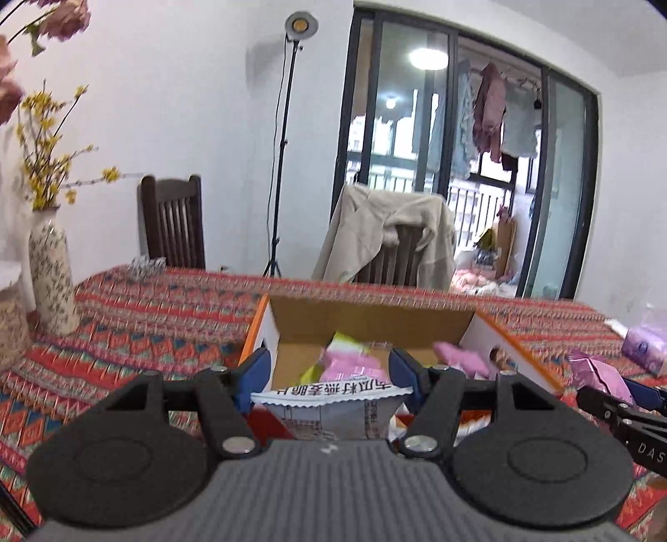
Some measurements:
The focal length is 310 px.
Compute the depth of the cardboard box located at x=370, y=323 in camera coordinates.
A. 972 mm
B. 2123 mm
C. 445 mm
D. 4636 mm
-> C
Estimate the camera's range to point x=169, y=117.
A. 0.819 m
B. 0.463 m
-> A
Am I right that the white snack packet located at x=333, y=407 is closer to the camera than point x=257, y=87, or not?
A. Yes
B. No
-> A
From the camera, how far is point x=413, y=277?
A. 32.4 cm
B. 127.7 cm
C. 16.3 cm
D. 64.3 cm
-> B
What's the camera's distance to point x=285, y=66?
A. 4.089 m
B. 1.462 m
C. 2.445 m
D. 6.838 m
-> B
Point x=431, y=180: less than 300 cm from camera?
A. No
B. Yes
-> B
